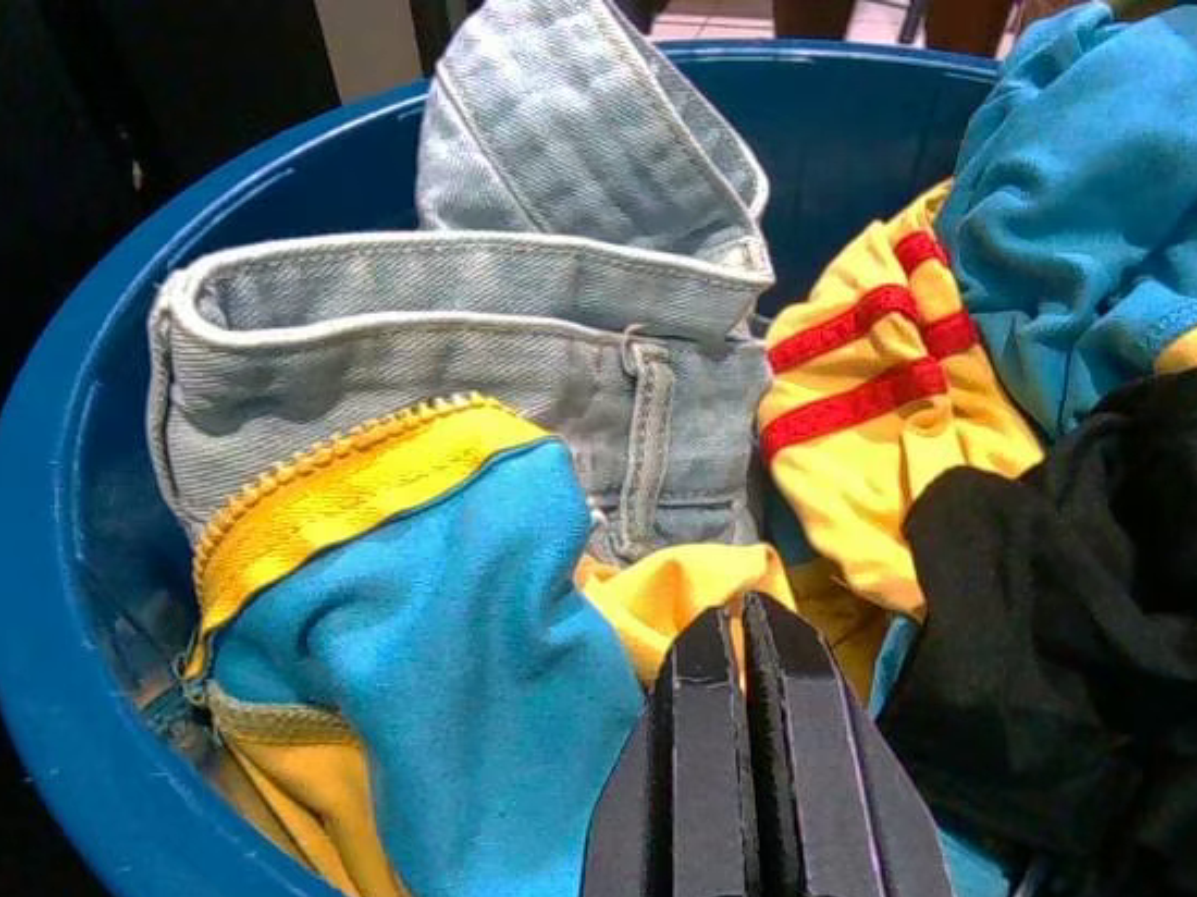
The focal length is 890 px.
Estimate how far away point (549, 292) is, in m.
0.20
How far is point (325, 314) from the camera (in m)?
0.18
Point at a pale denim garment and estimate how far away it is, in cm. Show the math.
Position in the image: (584, 277)
Edge pixels: (209, 256), (761, 289)
Span in pixels = sqrt((761 - 209)**2 + (289 - 256)**2) = 553 px
Real span ~ 12.4 cm
Depth = focal length * real span / span in pixels = 890 * 12.4 / 553 = 20.0 cm
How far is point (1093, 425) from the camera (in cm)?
18.7
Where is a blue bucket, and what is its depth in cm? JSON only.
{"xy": [85, 599], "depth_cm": 13.9}
